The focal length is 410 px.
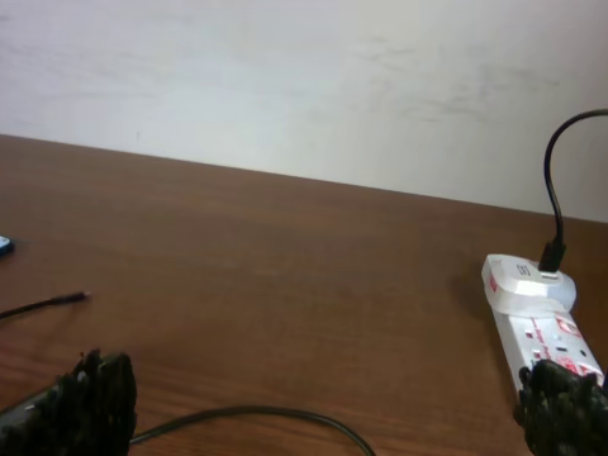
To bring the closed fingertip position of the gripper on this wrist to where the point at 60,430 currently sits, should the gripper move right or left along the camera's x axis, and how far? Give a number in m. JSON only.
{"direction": "left", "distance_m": 0.049}

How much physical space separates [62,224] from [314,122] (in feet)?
1.13

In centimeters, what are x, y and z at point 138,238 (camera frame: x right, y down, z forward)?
(-17.7, 1.1, 45.7)

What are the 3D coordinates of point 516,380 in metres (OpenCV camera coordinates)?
(0.164, 0.118, 0.306)

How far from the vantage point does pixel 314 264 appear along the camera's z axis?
439 millimetres

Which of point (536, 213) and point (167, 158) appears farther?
point (167, 158)

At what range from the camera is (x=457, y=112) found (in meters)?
0.56

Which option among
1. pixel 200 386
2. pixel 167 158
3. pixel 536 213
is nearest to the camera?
pixel 200 386

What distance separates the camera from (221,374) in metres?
0.31

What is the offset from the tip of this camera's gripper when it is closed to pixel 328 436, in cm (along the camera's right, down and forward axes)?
(1.0, 10.2, 17.3)

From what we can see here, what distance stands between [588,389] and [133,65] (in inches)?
26.16

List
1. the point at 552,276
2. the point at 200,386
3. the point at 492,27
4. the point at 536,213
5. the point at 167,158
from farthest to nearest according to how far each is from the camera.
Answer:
the point at 167,158 → the point at 536,213 → the point at 492,27 → the point at 552,276 → the point at 200,386

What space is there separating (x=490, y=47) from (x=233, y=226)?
1.317 ft

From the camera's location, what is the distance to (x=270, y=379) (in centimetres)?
30.5

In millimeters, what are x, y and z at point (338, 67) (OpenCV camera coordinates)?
(48, -220, 559)

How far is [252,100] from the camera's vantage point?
1.968 feet

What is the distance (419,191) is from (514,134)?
155 mm

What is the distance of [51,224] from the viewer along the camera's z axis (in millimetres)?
469

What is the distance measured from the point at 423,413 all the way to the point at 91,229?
15.17 inches

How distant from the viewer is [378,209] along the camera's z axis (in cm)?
56.5

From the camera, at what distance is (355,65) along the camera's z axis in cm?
55.4

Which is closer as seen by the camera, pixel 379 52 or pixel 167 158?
pixel 379 52

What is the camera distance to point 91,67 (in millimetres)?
617

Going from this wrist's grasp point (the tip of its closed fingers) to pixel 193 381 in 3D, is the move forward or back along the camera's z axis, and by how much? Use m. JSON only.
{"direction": "forward", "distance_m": 0.204}

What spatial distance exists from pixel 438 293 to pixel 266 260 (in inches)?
7.15

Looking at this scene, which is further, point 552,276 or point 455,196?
point 455,196

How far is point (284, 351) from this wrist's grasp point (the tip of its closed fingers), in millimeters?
243
